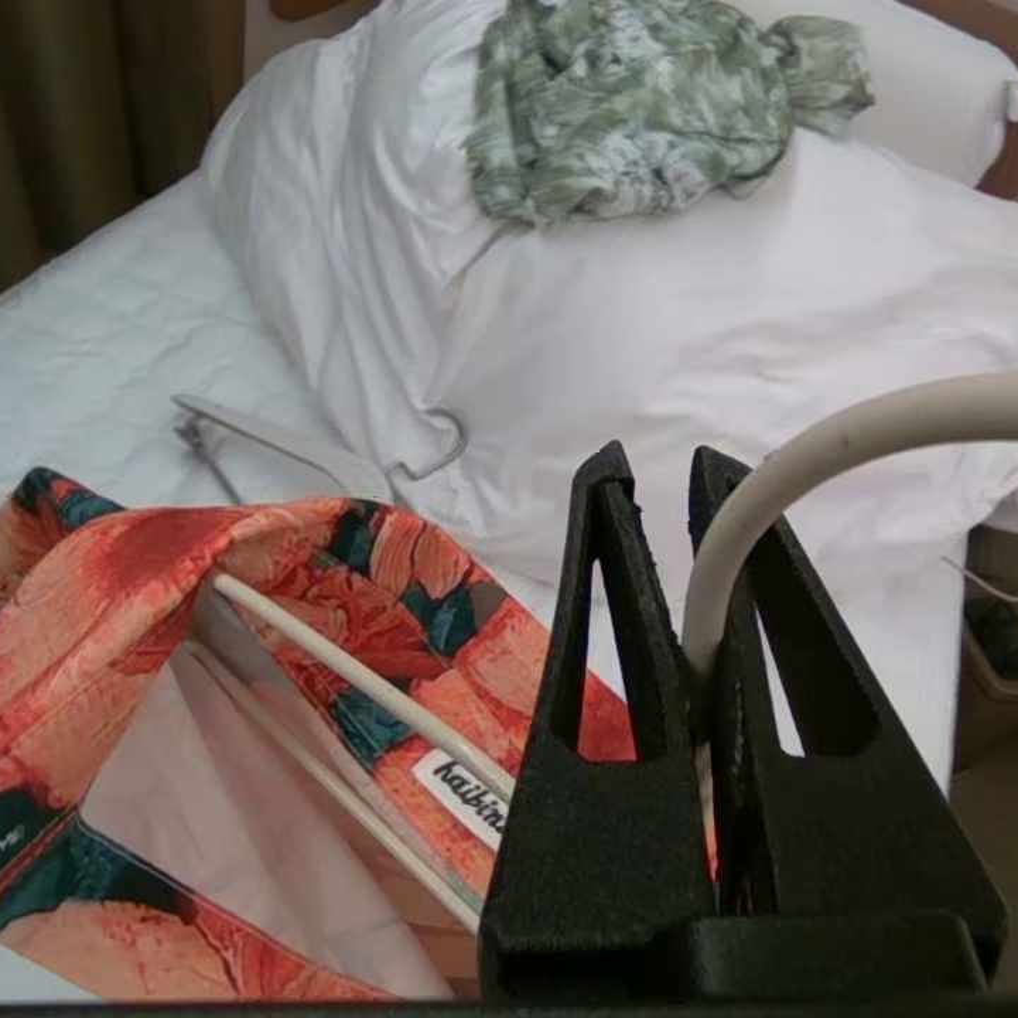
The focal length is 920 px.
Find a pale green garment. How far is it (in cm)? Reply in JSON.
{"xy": [646, 101], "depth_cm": 86.1}
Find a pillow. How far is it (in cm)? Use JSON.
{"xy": [948, 82], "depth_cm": 121.3}
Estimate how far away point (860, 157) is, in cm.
96.2
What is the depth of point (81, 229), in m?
1.757
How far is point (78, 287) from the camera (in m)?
1.076
